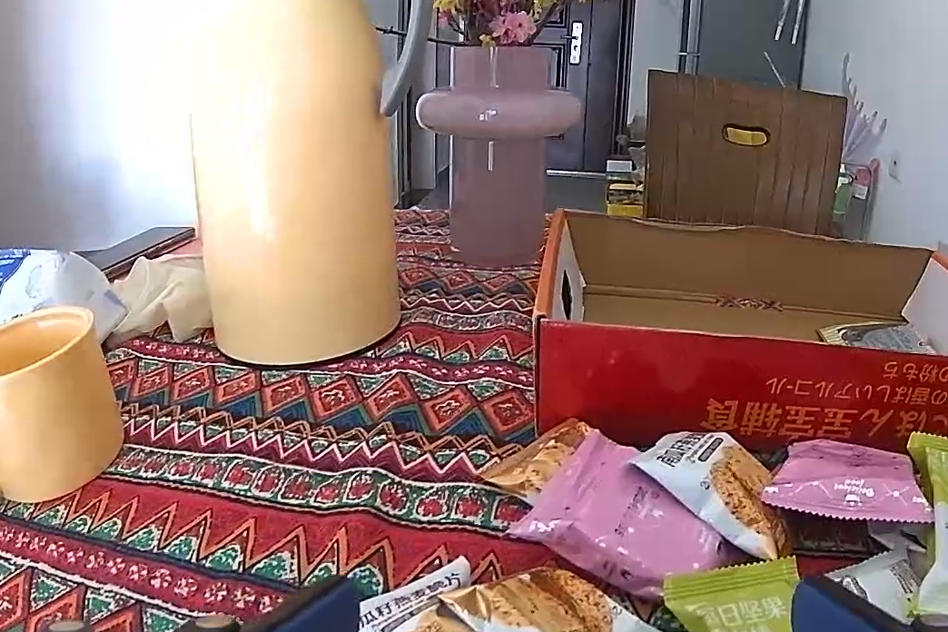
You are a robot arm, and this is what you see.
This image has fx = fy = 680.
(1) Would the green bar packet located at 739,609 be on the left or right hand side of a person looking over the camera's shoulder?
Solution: Right.
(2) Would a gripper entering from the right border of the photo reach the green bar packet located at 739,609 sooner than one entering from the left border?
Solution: Yes.
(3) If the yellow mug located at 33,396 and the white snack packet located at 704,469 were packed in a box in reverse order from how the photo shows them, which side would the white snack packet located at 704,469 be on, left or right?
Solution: Left.
